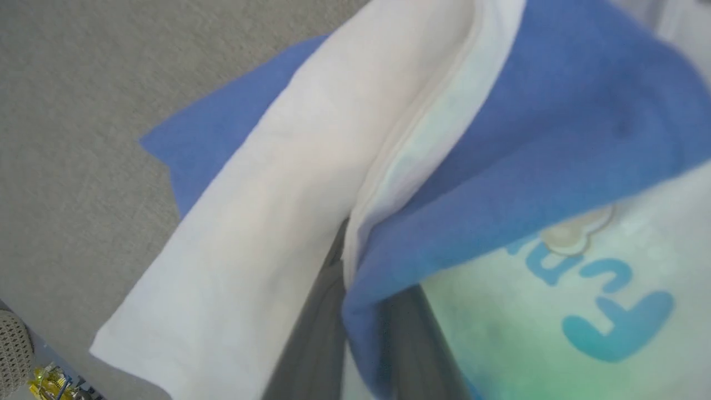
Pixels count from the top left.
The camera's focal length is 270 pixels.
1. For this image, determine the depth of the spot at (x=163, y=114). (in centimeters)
approximately 9.9 centimeters
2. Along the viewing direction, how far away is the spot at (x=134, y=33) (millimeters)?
approximately 96 millimeters
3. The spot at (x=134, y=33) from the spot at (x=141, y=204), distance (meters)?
approximately 0.063 meters
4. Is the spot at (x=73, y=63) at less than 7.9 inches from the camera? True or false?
true
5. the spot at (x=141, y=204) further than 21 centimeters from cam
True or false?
false
